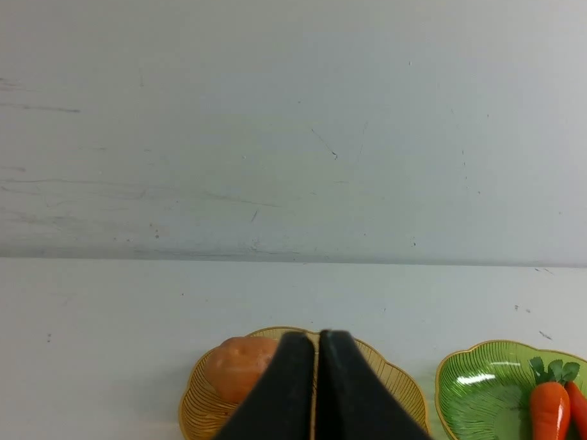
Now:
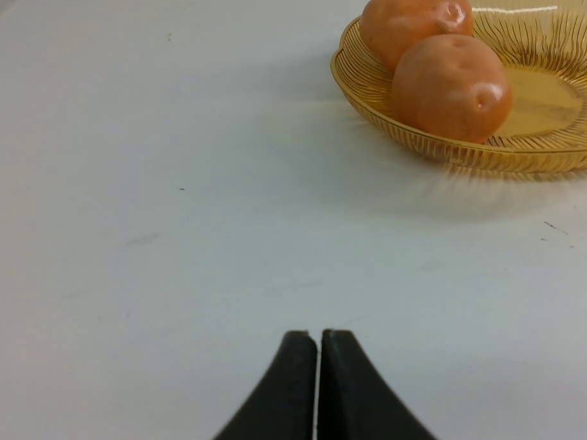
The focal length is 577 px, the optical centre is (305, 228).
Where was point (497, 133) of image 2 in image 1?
out of view
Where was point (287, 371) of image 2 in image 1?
on the gripper
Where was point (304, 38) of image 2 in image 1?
[163, 346]
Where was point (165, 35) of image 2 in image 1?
[45, 333]
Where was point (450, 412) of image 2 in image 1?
out of view
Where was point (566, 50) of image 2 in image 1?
hidden
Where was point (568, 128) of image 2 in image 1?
out of view
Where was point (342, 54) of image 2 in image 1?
[188, 393]
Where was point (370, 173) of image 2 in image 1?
out of view
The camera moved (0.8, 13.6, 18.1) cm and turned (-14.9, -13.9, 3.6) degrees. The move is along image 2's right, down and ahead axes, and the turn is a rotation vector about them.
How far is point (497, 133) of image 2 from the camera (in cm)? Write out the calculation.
Match in image 1: out of view, so can't triangulate
Depth ≈ 39.2 cm
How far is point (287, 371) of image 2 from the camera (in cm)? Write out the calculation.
Match in image 1: it moves with the camera, so can't triangulate
Depth ≈ 9.6 cm
